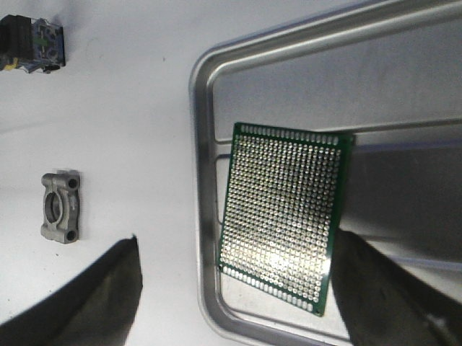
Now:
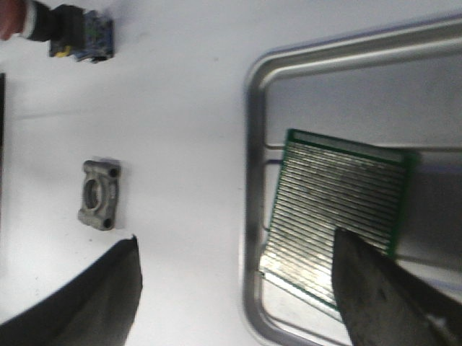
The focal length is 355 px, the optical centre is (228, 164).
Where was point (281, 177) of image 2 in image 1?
[231, 171]
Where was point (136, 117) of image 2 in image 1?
[91, 124]
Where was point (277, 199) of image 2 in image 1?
[229, 192]
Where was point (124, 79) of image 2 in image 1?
[77, 87]
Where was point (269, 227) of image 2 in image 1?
[224, 221]
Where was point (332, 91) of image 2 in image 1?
[272, 82]
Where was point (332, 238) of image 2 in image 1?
[280, 225]
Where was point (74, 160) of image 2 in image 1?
[34, 174]
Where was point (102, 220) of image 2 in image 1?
[65, 233]
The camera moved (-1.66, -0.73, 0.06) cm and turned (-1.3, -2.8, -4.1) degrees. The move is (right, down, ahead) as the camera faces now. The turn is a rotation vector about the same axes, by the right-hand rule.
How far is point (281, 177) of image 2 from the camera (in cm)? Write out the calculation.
In image 1: (231, 171)
Lens distortion: small
With the camera's turn undone = (231, 171) rotated by (1.3, 2.8, 4.1) degrees = (248, 164)
Disparity in x = 248 - 281 = -33 px
Pixels from centre = 248 - 228 = 20 px
Depth = (focal length * move right - pixels from centre * move ahead) / disparity = (355 * (-1.66) - 20 * 0.06) / (-33) = (-589.3 - 1.2) / (-33) = -590.5 / (-33) = 17.9 cm
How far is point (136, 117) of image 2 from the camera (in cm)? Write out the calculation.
In image 1: (91, 124)
Lens distortion: small
With the camera's turn undone = (91, 124) rotated by (1.3, 2.8, 4.1) degrees = (114, 108)
Disparity in x = 114 - 136 = -22 px
Pixels from centre = 114 - 228 = -114 px
Depth = (focal length * move right - pixels from centre * move ahead) / disparity = (355 * (-1.66) - (-114) * 0.06) / (-22) = (-589.3 - (-6.84)) / (-22) = -582.46 / (-22) = 26.5 cm
